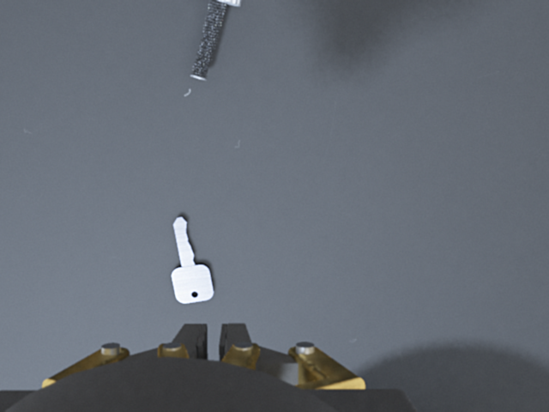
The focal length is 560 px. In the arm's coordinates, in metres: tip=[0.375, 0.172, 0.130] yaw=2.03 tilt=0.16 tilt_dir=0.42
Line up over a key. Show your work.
Key: at (190, 269)
Going straight down, the gripper lands at: (230, 229)
Gap right in the picture ≈ -0.020 m
Gap up in the picture ≈ -0.021 m
Picture right, in the arm's axes = (cos(yaw), sin(yaw)) = (cos(2.03), sin(2.03)) = (-0.443, 0.896)
Picture up, in the arm's axes = (-sin(yaw), cos(yaw)) = (-0.896, -0.443)
Move = gap right × picture right + gap up × picture up = -0.020 × (-0.443, 0.896) + (-0.021) × (-0.896, -0.443) = (0.028, -0.009) m
Goal = tip + move = (0.375, 0.172) + (0.028, -0.009) = (0.403, 0.163) m
Length of the move = √(0.028² + (-0.009)²) = 0.029 m
Lined up before the move (within 0.02 m)? 0.029 ≥ 0.02, so no
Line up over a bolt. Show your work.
Bolt: at (210, 36)
Going straight down, the gripper lands at: (230, 229)
Gap right in the picture ≈ -0.007 m
Gap up in the picture ≈ 0.094 m
Picture right, in the arm's axes = (cos(yaw), sin(yaw)) = (cos(2.03), sin(2.03)) = (-0.443, 0.896)
Picture up, in the arm's axes = (-sin(yaw), cos(yaw)) = (-0.896, -0.443)
Move = gap right × picture right + gap up × picture up = -0.007 × (-0.443, 0.896) + 0.094 × (-0.896, -0.443) = (-0.081, -0.048) m
Goal = tip + move = (0.375, 0.172) + (-0.081, -0.048) = (0.294, 0.124) m
Length of the move = √((-0.081)² + (-0.048)²) = 0.094 m
Lined up before the move (within 0.02 m)? 0.094 ≥ 0.02, so no
